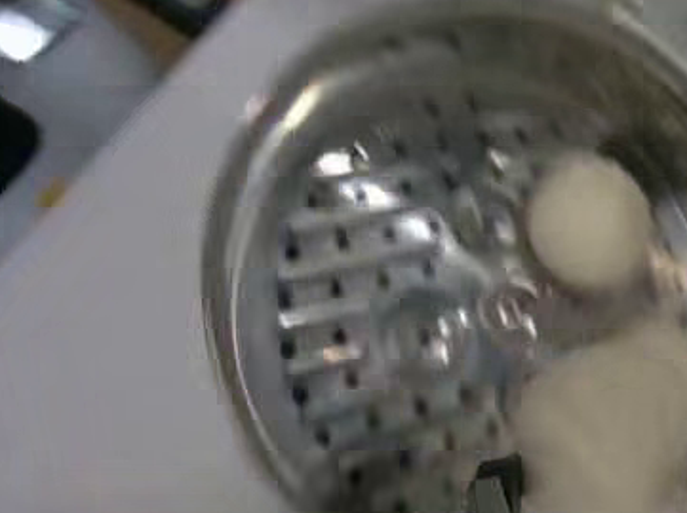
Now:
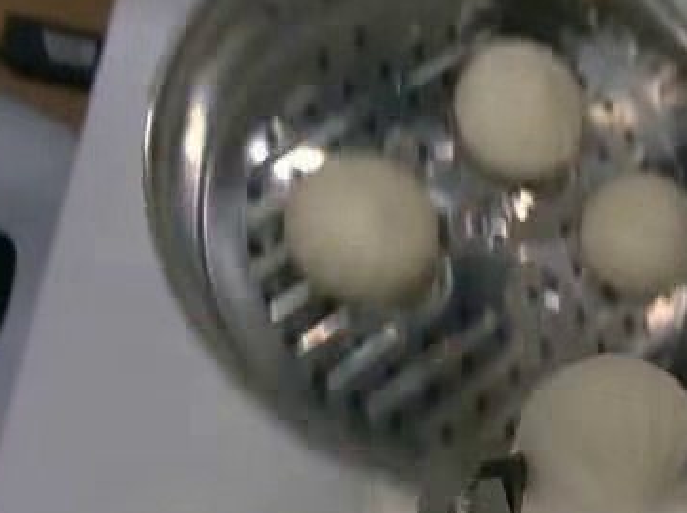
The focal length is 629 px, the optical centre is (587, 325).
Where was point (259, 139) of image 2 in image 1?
[336, 154]
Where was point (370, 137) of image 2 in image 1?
[445, 193]
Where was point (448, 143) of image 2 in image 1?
[512, 226]
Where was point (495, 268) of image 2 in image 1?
[509, 361]
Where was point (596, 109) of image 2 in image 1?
[659, 253]
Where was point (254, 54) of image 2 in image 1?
[372, 80]
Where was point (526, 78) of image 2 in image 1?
[610, 197]
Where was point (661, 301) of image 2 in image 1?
hidden
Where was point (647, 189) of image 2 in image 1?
[681, 341]
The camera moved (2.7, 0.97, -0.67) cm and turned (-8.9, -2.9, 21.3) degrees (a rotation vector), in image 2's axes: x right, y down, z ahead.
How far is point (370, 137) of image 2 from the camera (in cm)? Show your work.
Match in image 1: (445, 193)
Lens distortion: small
With the camera's turn undone = (445, 193) rotated by (8.9, 2.9, -21.3) degrees = (415, 149)
Shift in x = 415 - 370 = 45 px
Pixels from centre = 415 - 587 = -172 px
Depth = (focal length * move right - pixels from centre * move ahead) / shift = (629 * 2.7 - (-172) * (-0.67)) / 45 = (1698.3 - 115.24) / 45 = 1583.06 / 45 = 35.2 cm
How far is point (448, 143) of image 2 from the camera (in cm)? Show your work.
Match in image 1: (512, 226)
Lens distortion: small
With the camera's turn undone = (512, 226) rotated by (8.9, 2.9, -21.3) degrees = (492, 155)
Shift in x = 492 - 448 = 44 px
Pixels from centre = 492 - 587 = -95 px
Depth = (focal length * move right - pixels from centre * move ahead) / shift = (629 * 2.7 - (-95) * (-0.67)) / 44 = (1698.3 - 63.65) / 44 = 1634.65 / 44 = 37.2 cm
